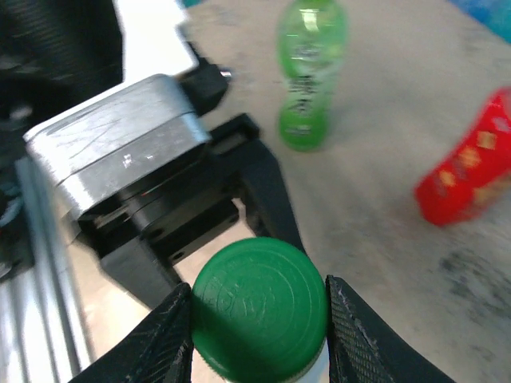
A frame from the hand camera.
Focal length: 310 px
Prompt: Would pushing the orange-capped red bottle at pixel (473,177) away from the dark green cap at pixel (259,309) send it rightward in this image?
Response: yes

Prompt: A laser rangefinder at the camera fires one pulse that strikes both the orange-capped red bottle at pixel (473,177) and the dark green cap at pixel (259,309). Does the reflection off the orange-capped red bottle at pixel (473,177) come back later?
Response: yes

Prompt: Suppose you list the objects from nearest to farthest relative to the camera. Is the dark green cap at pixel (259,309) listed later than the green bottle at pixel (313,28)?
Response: no

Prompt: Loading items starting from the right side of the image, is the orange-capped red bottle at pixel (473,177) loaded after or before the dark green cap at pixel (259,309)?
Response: before

